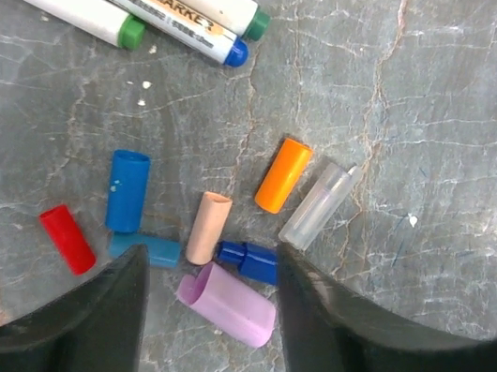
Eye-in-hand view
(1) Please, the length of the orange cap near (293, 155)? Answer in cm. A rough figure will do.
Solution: Around 3 cm long.
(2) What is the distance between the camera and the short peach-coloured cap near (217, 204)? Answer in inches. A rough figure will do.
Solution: 7 in.
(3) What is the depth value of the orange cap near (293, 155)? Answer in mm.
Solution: Its depth is about 164 mm.
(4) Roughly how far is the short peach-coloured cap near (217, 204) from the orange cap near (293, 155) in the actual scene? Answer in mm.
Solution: Close to 37 mm.
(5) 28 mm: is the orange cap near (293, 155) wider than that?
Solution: no
